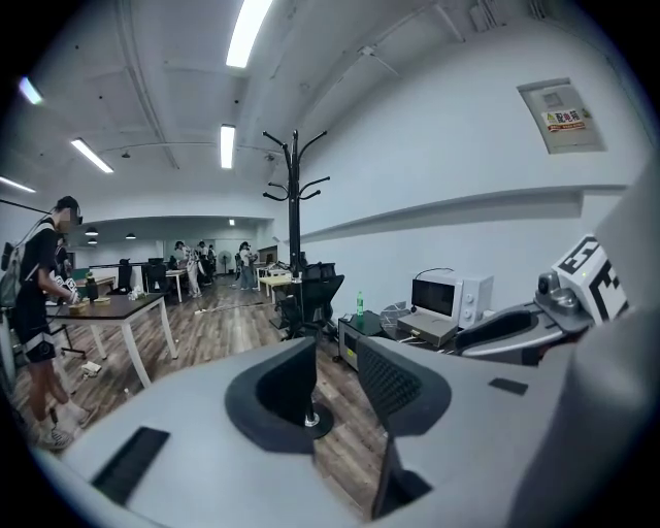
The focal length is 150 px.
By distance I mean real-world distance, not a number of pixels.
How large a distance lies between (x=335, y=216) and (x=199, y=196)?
11.623 feet

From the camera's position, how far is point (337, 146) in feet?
6.059

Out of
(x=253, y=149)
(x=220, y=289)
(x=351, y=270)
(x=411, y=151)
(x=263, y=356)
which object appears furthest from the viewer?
(x=220, y=289)

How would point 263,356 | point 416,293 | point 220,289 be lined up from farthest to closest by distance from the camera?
point 220,289
point 416,293
point 263,356

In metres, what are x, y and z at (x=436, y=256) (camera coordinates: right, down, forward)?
(0.800, -0.049, 1.066)

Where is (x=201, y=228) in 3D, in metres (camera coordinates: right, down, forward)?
(-4.190, -1.100, 4.081)

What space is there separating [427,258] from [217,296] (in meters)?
4.664

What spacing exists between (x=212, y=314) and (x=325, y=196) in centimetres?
295.5

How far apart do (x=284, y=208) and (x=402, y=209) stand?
10.585ft

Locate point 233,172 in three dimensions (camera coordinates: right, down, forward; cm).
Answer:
(-247.7, -226.1, 320.8)

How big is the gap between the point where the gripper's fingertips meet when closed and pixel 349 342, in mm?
1349

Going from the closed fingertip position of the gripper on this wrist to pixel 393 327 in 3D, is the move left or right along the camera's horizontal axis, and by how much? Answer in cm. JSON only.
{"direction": "right", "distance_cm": 30.3}

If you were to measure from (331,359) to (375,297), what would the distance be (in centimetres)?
80.5

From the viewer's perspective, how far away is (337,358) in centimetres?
143.2

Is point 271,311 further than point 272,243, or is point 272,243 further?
point 272,243

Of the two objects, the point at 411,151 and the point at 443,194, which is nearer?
the point at 443,194

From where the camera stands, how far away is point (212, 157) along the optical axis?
2.507 m

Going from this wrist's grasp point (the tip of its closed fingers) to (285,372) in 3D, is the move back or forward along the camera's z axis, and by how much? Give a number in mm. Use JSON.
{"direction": "back", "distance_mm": 42}

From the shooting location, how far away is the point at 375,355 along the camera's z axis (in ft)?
0.254

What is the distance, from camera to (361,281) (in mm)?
1785

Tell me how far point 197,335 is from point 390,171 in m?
3.095

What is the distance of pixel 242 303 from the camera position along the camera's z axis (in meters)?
3.207

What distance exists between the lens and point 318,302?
152.5 centimetres

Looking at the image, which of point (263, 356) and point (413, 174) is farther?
point (413, 174)

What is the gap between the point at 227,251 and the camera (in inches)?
183.99

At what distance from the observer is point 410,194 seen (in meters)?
1.126

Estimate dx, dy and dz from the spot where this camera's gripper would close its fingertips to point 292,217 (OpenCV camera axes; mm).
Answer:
(-189, -260, 569)
